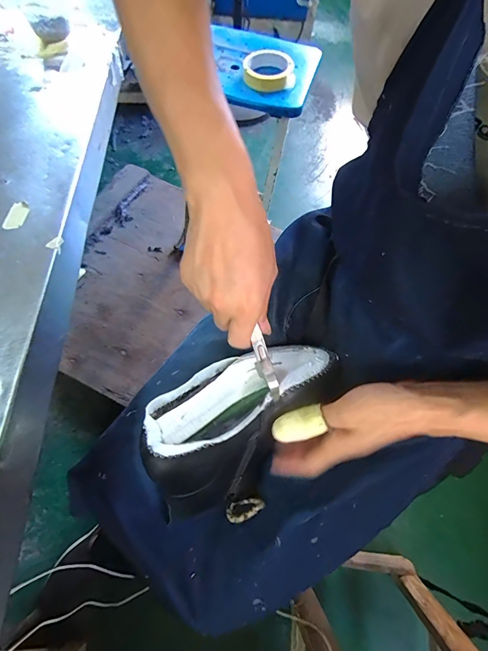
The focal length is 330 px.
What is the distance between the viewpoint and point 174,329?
3.146 feet

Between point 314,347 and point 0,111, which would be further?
point 0,111

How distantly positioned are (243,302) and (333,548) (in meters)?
0.309

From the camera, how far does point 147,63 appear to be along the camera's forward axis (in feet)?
0.840

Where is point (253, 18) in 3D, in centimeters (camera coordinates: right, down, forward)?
(4.6, -143.7, 153.3)

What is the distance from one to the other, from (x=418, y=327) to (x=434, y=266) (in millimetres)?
49

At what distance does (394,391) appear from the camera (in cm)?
30.5

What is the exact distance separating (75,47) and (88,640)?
3.752 ft

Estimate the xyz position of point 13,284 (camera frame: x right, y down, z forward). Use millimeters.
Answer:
(-228, -41, 323)

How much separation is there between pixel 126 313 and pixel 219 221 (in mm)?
781

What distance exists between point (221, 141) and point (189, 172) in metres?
0.034

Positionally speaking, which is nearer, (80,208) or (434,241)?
(434,241)

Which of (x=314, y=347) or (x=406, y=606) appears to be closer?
(x=314, y=347)

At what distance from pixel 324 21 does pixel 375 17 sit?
2.225m

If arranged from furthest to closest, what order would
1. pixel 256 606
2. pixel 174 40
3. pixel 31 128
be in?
pixel 31 128 → pixel 256 606 → pixel 174 40

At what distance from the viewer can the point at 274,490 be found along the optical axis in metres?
0.410

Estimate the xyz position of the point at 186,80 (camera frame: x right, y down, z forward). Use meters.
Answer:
(-0.044, -0.186, 0.249)

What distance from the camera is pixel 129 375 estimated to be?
879mm

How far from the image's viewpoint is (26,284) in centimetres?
32.6

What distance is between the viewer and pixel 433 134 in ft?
0.615

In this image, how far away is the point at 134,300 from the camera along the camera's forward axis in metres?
0.996

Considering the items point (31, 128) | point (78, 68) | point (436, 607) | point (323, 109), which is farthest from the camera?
point (323, 109)

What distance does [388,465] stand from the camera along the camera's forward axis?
1.224 feet
